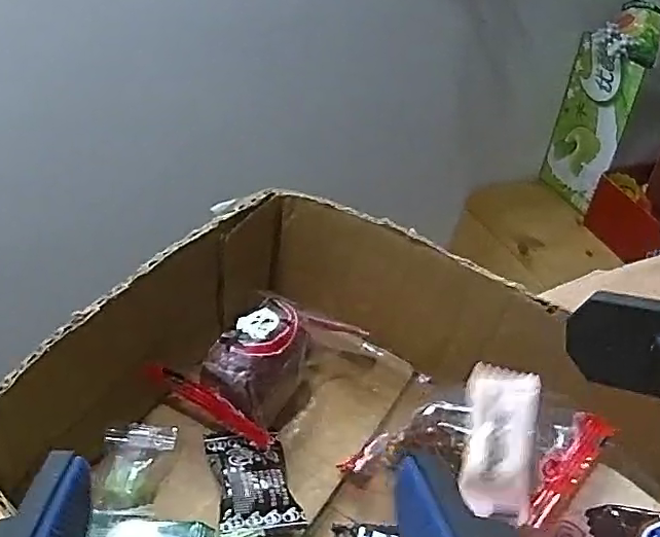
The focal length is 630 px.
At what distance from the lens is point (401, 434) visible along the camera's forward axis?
0.719ft

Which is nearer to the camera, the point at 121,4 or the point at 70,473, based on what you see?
the point at 70,473

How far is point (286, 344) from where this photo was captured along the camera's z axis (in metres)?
0.227

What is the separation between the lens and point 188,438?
0.227m

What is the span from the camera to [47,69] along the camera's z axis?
498 mm

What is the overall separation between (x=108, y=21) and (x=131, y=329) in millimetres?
394

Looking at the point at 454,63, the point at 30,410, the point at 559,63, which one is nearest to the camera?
the point at 30,410

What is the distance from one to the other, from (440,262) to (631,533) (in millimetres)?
124

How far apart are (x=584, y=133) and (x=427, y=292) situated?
0.702m

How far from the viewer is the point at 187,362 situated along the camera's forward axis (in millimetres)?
251

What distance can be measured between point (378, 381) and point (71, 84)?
416 mm

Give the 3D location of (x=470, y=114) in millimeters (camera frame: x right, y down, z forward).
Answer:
(184, -197, 788)

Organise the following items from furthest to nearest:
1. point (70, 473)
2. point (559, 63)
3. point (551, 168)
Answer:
point (551, 168) → point (559, 63) → point (70, 473)

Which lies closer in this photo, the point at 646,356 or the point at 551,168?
the point at 646,356

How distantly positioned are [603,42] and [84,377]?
2.573 ft

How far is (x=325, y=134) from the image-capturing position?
0.693 meters

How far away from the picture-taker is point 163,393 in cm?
23.9

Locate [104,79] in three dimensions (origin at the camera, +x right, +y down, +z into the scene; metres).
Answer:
(-0.200, -0.174, 0.531)

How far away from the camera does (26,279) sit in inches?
24.15

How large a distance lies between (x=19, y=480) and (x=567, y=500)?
6.80 inches

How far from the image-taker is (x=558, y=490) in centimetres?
18.1

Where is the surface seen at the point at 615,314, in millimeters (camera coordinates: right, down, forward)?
(56, 8, 115)

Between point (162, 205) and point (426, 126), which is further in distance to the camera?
point (426, 126)
